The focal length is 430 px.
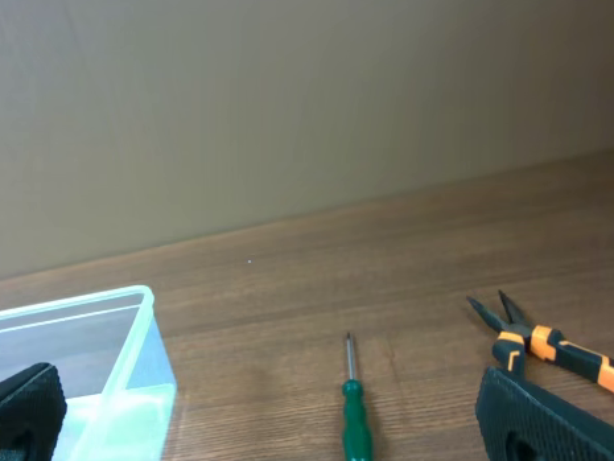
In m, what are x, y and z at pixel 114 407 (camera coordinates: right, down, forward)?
(-0.109, 0.100, 0.234)

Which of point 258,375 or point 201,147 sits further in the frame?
point 201,147

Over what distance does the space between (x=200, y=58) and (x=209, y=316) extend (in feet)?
1.020

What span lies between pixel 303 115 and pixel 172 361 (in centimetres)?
34.1

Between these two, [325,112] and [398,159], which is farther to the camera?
[398,159]

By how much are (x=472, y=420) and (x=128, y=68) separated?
1.684 ft

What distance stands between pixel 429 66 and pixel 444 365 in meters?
0.379

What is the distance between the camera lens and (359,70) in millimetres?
541

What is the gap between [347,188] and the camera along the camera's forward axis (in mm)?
612

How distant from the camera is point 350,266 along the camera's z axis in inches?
18.87

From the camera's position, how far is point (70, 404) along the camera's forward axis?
358 millimetres

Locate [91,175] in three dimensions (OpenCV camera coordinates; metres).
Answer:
(-0.298, -0.077, 0.568)

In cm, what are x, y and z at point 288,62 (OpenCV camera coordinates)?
(-2.4, -20.7, 52.7)

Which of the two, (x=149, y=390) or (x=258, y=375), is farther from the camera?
(x=258, y=375)

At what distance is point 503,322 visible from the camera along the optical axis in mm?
344

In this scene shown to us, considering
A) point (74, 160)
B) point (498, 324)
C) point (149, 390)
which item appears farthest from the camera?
point (74, 160)

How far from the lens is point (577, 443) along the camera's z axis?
6.9 centimetres

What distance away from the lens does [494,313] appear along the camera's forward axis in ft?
1.177

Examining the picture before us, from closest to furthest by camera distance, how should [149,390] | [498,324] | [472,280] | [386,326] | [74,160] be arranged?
[149,390], [498,324], [386,326], [472,280], [74,160]

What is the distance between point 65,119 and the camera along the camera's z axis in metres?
0.531

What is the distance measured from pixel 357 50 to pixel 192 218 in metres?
0.316

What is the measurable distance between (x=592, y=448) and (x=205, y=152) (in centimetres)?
55.0

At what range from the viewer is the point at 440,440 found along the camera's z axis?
0.277 m
